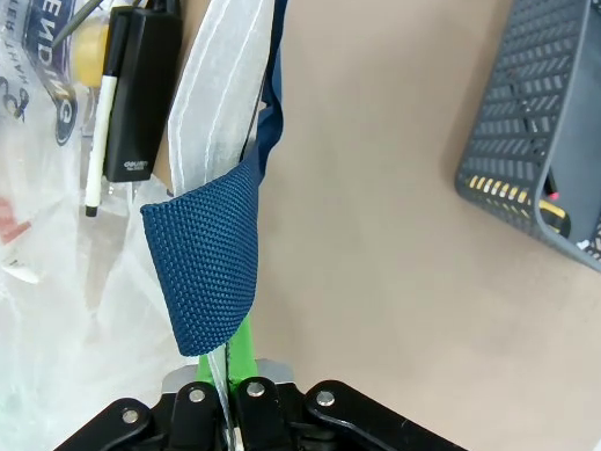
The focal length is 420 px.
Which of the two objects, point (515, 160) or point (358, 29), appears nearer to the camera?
point (515, 160)

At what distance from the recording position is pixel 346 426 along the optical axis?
0.295 feet

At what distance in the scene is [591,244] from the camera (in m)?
0.385

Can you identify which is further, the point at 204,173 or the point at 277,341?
the point at 277,341

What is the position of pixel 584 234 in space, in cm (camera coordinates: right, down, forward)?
(30.7, 0.7, 38.1)

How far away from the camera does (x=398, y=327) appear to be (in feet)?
1.285

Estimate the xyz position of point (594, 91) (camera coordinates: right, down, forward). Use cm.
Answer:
(31.0, -14.4, 34.8)

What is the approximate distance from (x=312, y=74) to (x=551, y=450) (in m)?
0.571

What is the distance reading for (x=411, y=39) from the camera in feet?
1.145

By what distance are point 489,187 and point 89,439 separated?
0.301 metres

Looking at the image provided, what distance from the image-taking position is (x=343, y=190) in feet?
1.198

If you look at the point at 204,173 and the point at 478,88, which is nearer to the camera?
the point at 204,173

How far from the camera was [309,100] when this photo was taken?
1.148ft

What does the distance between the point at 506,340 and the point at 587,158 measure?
214 millimetres

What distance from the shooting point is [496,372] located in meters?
0.414

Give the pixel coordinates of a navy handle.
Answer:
(205,264)

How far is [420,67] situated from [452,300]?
0.224 m

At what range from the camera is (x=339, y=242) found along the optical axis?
372mm
